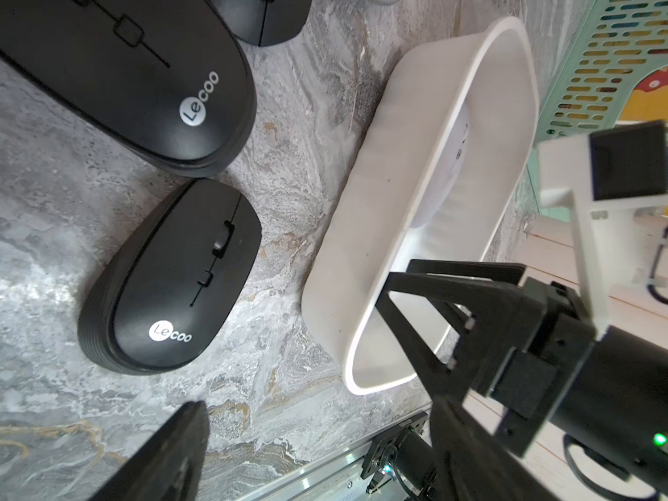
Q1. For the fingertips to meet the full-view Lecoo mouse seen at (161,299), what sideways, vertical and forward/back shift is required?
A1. The fingertips will meet the full-view Lecoo mouse seen at (161,299) after a gripper-frame move of 6.7 cm to the left, 0.9 cm up and 4.2 cm forward.

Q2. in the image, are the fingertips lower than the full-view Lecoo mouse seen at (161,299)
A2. Yes.

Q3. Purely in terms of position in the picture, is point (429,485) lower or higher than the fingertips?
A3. Point (429,485) is lower in the picture.

